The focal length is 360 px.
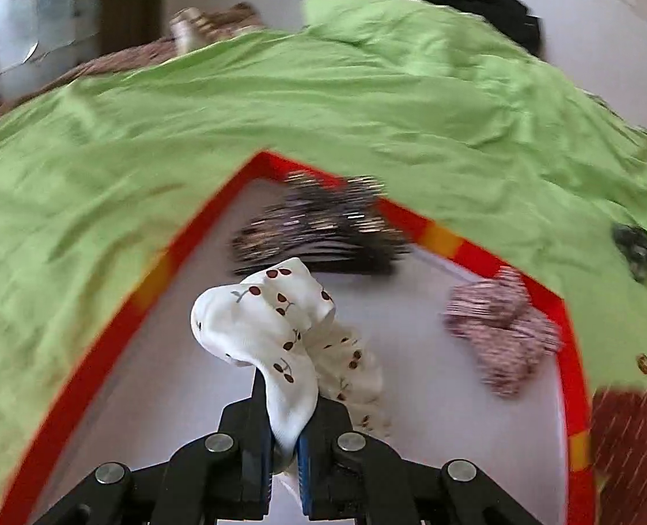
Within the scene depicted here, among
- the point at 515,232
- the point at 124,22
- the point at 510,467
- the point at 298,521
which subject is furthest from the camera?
the point at 124,22

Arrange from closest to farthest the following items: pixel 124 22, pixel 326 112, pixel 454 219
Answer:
pixel 454 219, pixel 326 112, pixel 124 22

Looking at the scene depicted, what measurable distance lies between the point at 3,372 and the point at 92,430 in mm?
58

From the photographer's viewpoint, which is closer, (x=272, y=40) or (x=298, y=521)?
(x=298, y=521)

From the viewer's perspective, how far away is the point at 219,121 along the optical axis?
11.63 inches

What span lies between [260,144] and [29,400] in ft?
0.787

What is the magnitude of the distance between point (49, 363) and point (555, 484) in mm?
287

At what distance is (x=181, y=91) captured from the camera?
32.7 cm

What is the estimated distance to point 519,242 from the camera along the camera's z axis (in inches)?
12.76

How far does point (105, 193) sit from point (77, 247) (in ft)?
0.166

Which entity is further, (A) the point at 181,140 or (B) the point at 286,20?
(B) the point at 286,20

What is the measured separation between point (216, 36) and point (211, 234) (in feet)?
1.438

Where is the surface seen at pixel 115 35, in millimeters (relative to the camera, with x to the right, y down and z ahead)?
(-528, -620, 678)

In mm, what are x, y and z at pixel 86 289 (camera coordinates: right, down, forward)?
(-115, 12, 145)

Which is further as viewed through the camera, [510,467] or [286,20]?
[286,20]

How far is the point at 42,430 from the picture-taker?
82mm

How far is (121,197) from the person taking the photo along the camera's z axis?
0.635 ft

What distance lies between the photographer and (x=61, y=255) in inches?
5.97

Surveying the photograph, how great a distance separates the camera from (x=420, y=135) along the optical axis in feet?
1.321

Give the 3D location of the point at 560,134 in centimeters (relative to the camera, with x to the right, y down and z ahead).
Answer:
(39.5, -21.2, 45.9)

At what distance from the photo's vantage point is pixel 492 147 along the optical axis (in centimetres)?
47.2

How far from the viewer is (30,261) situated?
5.70 inches

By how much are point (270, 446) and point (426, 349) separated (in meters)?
0.133
